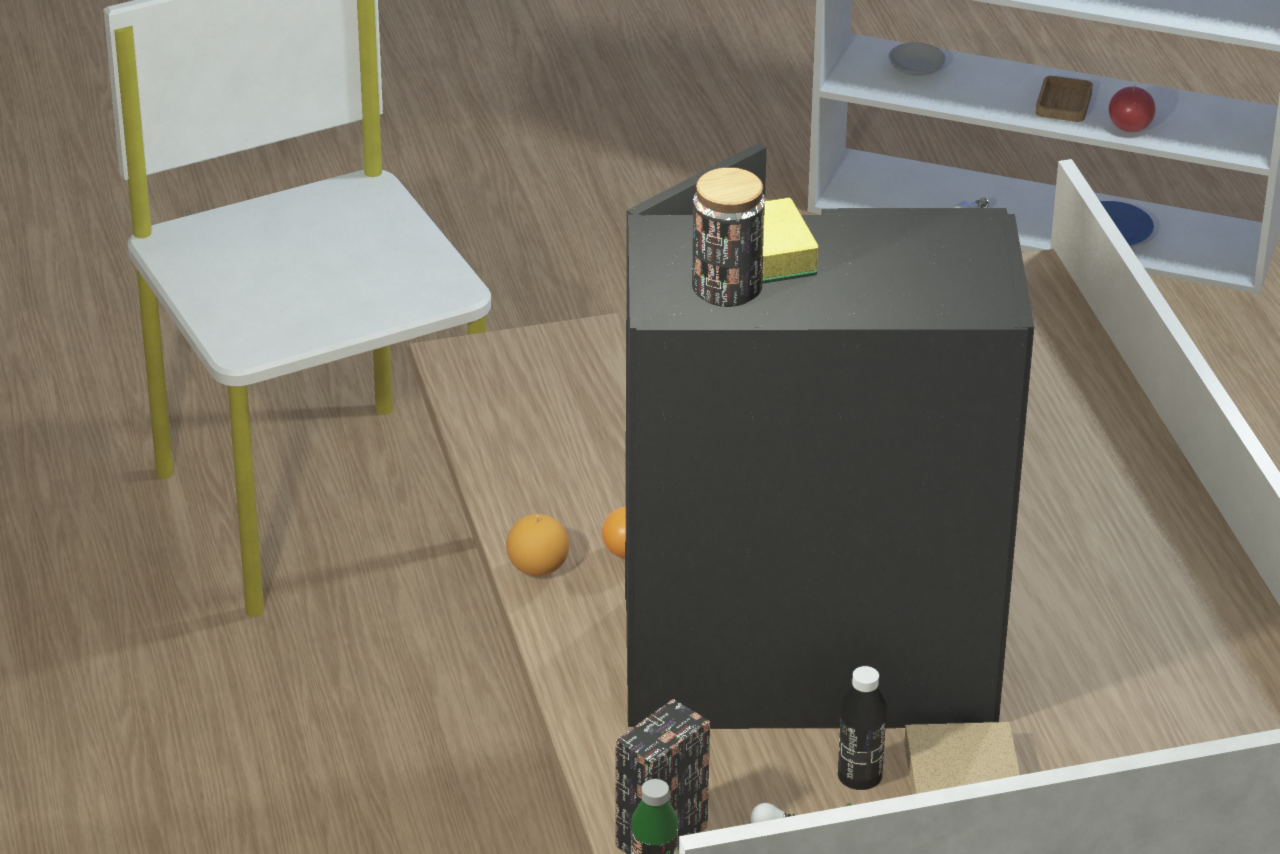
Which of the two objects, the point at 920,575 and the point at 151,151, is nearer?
the point at 920,575

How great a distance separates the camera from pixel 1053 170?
637.6 cm

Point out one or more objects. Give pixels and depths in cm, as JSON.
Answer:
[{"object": "box", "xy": [668, 760], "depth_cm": 400.7}, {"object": "sponge", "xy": [787, 243], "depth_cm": 398.7}]

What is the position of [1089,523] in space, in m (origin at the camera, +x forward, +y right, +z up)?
(4.598, 0.582, -0.125)

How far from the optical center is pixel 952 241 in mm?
4064

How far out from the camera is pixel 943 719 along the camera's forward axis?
427.3 centimetres

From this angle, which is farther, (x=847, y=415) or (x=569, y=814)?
(x=569, y=814)

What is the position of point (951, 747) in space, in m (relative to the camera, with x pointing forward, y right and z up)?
(4.207, 0.369, -0.379)

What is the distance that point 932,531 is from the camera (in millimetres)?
4098

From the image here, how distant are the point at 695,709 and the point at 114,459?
171.2 cm

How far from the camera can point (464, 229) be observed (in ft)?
20.386

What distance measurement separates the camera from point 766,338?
393.0 cm

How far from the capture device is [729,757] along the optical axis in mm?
4237

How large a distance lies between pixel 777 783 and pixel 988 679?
11.11 inches

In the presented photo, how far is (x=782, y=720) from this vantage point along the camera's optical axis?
4271mm

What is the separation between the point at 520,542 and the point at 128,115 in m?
1.150

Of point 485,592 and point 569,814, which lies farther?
point 485,592

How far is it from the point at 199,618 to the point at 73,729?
0.974ft
